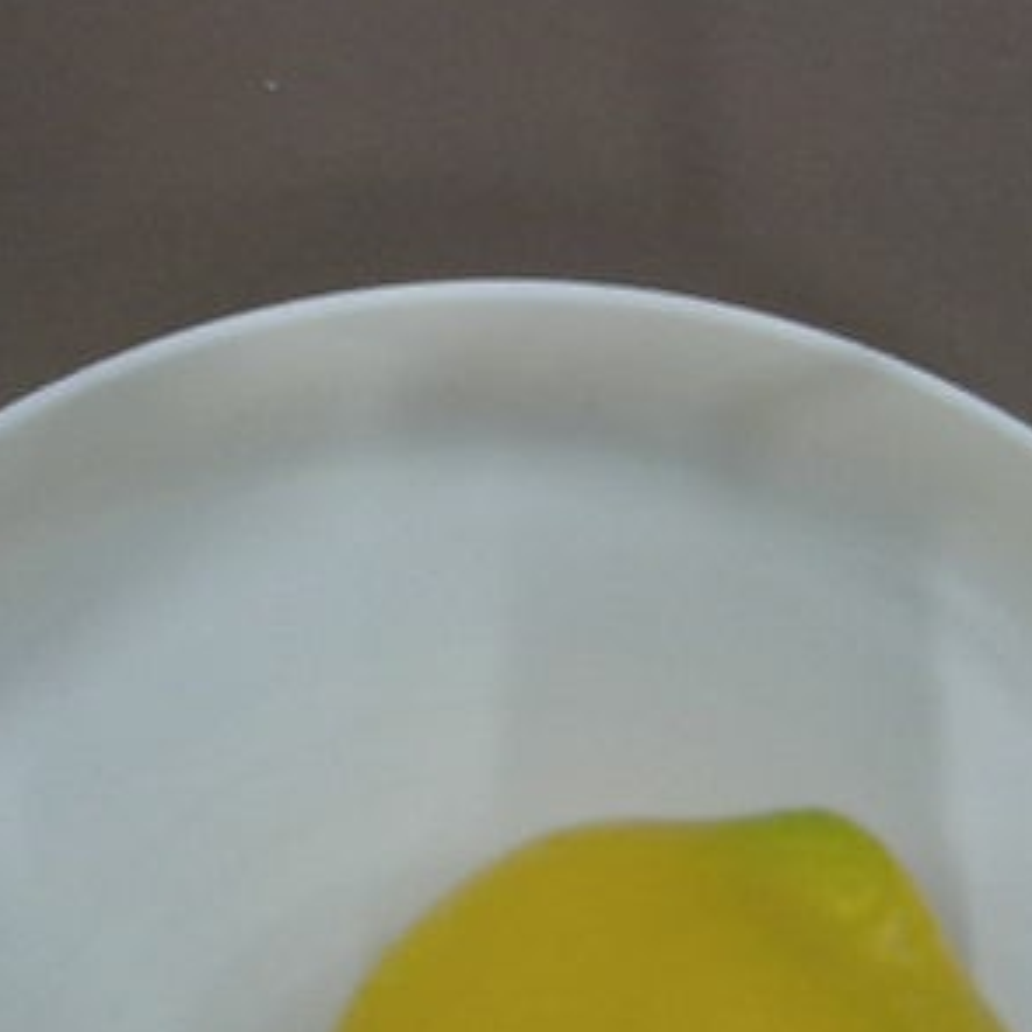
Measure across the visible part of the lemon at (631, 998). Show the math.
True span ≈ 5.0 cm
Edges: (355, 998), (977, 998)
Span in pixels = 977 - 355 = 622 px
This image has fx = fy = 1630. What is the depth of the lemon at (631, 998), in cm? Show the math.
Depth = focal length * true span / span in pixels = 1630 * 5.0 / 622 = 13.1 cm
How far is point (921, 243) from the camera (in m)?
0.170
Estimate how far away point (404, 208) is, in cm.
16.8
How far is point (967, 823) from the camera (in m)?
0.165
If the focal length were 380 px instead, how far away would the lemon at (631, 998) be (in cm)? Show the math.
Depth = focal length * true span / span in pixels = 380 * 5.0 / 622 = 3.1 cm
